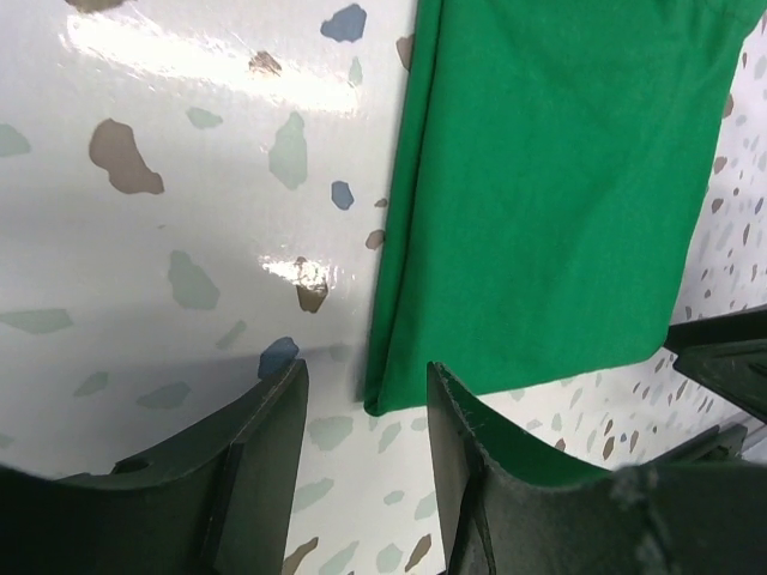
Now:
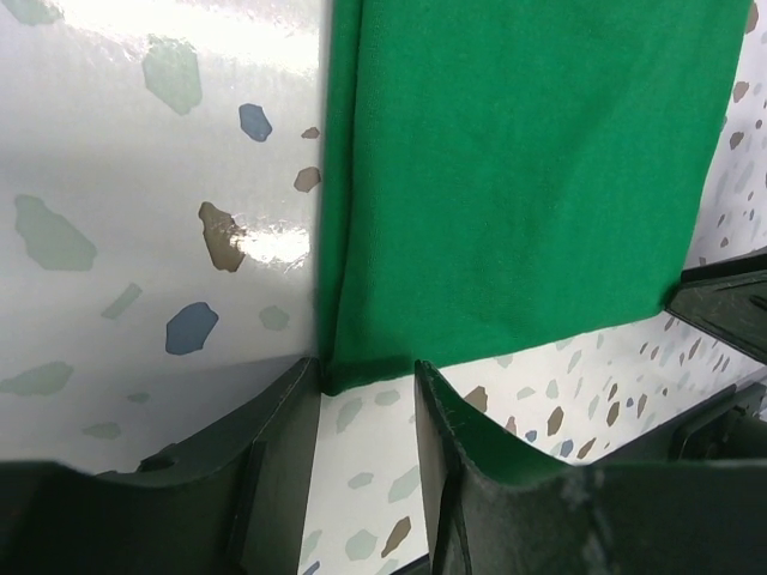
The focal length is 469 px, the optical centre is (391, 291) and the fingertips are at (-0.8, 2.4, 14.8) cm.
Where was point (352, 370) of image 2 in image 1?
[397, 395]
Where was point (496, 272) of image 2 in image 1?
[516, 317]
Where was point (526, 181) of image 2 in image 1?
[544, 242]
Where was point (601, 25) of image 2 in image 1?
[606, 119]
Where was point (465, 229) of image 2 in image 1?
[494, 281]
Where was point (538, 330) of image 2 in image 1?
[547, 368]
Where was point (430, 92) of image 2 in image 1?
[473, 173]
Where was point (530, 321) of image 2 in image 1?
[541, 360]
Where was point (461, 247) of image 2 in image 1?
[490, 296]
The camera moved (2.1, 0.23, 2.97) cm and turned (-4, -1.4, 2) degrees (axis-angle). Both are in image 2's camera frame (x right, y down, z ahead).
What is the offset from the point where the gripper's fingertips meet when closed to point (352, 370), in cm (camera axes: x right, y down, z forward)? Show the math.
In image 1: (397, 395)
Lens distortion: small
With the camera's turn undone = (397, 395) rotated by (4, 1.4, -2) degrees = (411, 361)
Disparity in x = 411 - 352 = 59 px
Pixels from centre = 411 - 391 = 20 px
Depth = (focal length * move right - pixels from centre * move ahead) / disparity = (469 * 2.1 - 20 * 2.97) / 59 = (984.9 - 59.4) / 59 = 925.5 / 59 = 15.7 cm
Right of the camera = (x - centre x) * depth / focal length = (352 - 391) * 15.7 / 469 = -1.3 cm
Down from the camera = (y - centre y) * depth / focal length = (370 - 291) * 15.7 / 469 = 2.6 cm
From the fingertips = (right, down, depth) - fingertips = (-1.3, 2.6, 15.7) - (-0.8, 2.4, 14.8) = (-0.5, 0.2, 0.9) cm
Between the fingers? yes
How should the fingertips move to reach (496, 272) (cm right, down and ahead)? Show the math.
In image 1: (516, 317)
Lens distortion: small
With the camera's turn undone = (516, 317) rotated by (4, 1.4, -2) degrees = (528, 280)
Disparity in x = 528 - 496 = 32 px
Pixels from centre = 528 - 391 = 137 px
Depth = (focal length * move right - pixels from centre * move ahead) / disparity = (469 * 2.1 - 137 * 2.97) / 32 = (984.9 - 406.89) / 32 = 578.01 / 32 = 18.1 cm
Right of the camera = (x - centre x) * depth / focal length = (496 - 391) * 18.1 / 469 = 4.1 cm
Down from the camera = (y - centre y) * depth / focal length = (272 - 291) * 18.1 / 469 = -0.7 cm
From the fingertips = (right, down, depth) - fingertips = (4.1, -0.7, 18.1) - (-0.8, 2.4, 14.8) = (4.9, -3.1, 3.3) cm
Between the fingers? no
